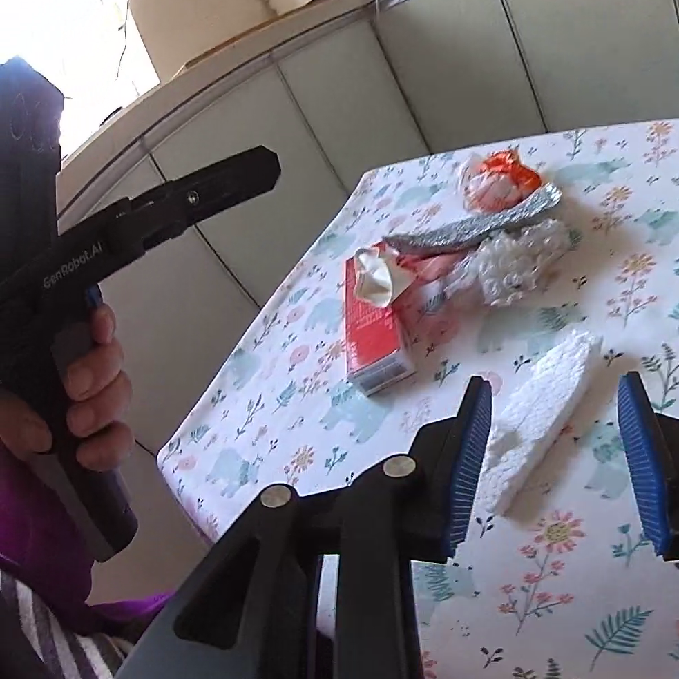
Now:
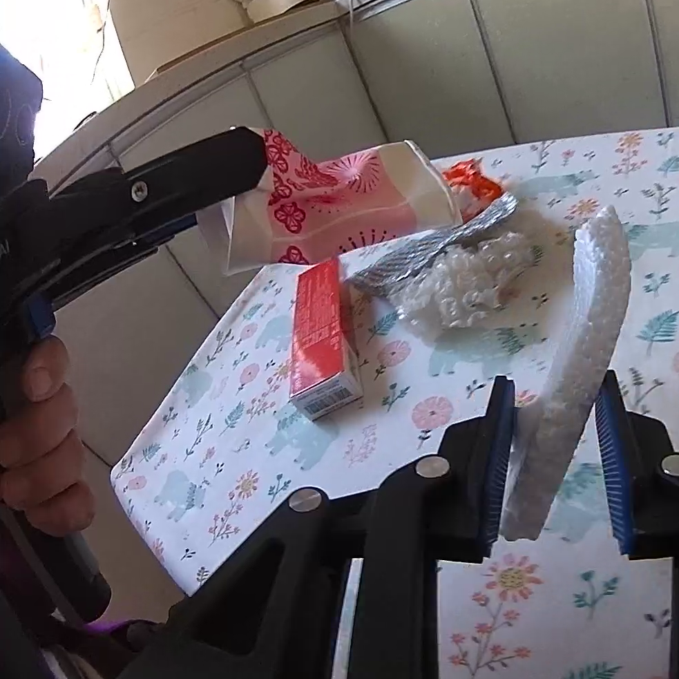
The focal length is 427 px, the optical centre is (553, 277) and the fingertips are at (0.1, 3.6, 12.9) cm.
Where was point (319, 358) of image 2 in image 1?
[374, 337]
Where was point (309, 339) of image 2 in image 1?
[362, 320]
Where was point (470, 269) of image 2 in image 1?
[511, 252]
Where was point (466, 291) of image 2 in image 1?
[507, 273]
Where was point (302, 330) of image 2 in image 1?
[355, 312]
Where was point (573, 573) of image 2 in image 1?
[612, 526]
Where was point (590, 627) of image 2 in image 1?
[626, 575]
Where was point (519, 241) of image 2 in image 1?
[558, 227]
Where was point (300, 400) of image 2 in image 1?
[357, 377]
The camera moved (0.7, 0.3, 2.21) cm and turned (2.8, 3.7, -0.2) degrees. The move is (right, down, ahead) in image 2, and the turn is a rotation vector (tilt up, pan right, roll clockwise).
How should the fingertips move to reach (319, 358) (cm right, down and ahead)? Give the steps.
Same point in image 1: (374, 337)
Lens distortion: too large to triangulate
Depth by eye ≈ 21.8 cm
Right of the camera ≈ -13.6 cm
Down from the camera ≈ 4.7 cm
Offset = (right, down, depth) − fingertips = (-13.6, 4.7, 21.8) − (0.1, 3.6, 12.9) = (-13.7, 1.1, 8.9) cm
Would the fingertips close on that exact spot? no
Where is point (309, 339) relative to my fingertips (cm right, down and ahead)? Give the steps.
Same point in image 1: (362, 320)
Lens distortion: too large to triangulate
Depth by eye ≈ 23.3 cm
Right of the camera ≈ -15.3 cm
Down from the camera ≈ 3.9 cm
Offset = (right, down, depth) − fingertips = (-15.3, 3.9, 23.3) − (0.1, 3.6, 12.9) = (-15.4, 0.3, 10.4) cm
Would the fingertips close on that exact spot? no
